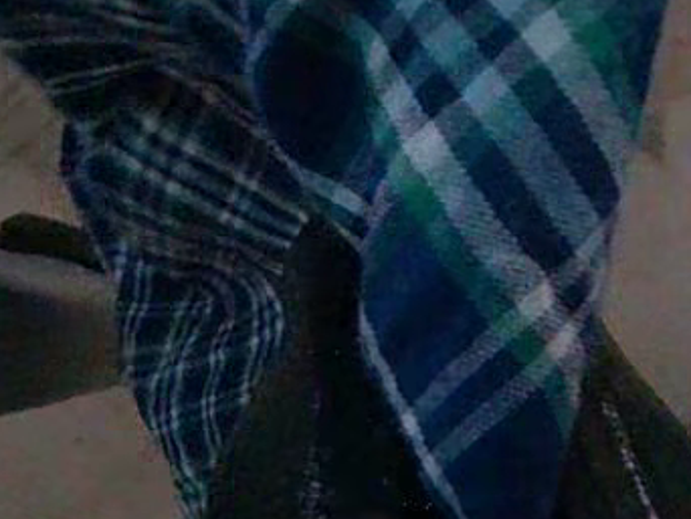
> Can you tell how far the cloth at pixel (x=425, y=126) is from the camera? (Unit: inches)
2.4 in
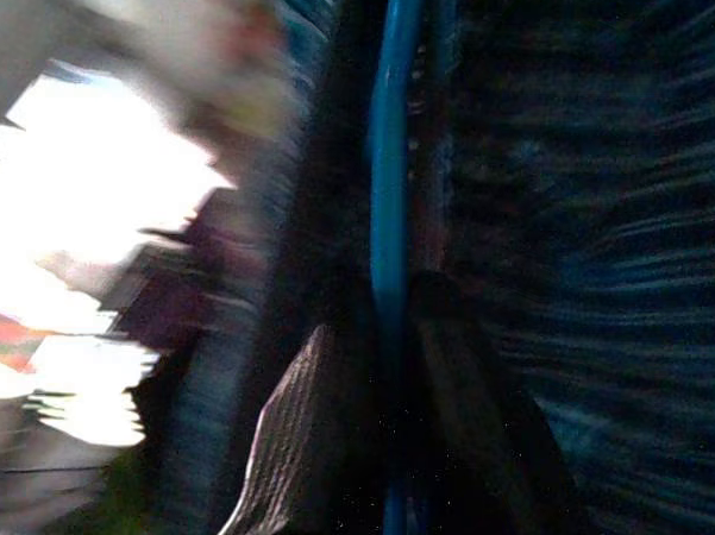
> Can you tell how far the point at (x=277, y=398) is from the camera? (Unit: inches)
2.5 in
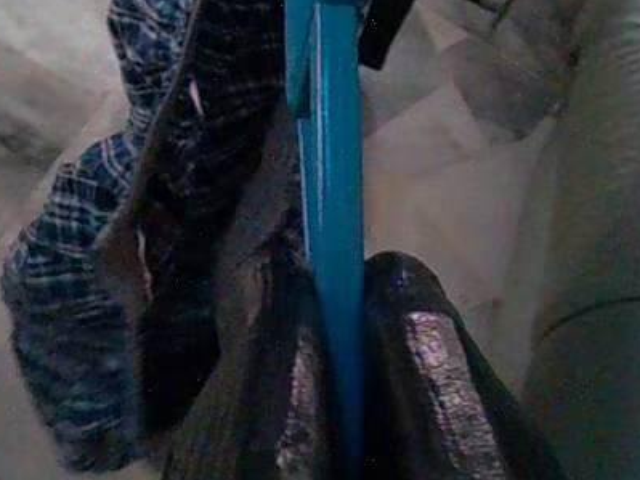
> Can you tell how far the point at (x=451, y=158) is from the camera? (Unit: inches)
42.2 in
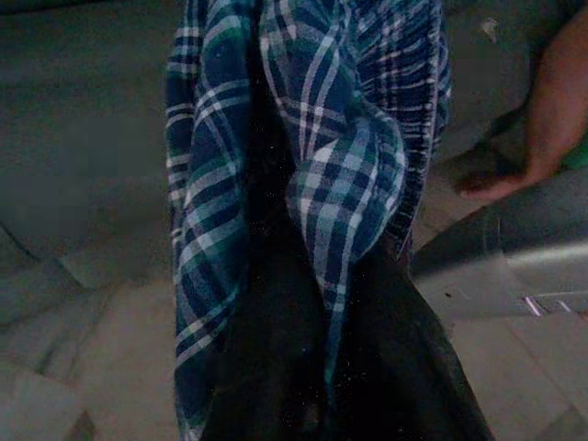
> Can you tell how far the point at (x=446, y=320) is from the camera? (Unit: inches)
14.7 in
